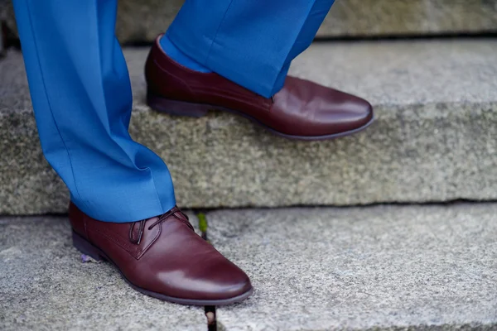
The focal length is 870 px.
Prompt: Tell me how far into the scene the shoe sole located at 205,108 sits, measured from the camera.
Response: 1130 mm.

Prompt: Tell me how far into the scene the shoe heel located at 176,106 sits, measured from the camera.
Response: 1129 mm.

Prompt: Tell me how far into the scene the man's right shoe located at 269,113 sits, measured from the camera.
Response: 1097 mm.

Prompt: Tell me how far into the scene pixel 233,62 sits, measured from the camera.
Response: 1066 mm.

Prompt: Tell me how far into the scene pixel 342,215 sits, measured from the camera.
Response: 1179 mm.

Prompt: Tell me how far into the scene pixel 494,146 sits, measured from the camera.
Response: 1173 mm.

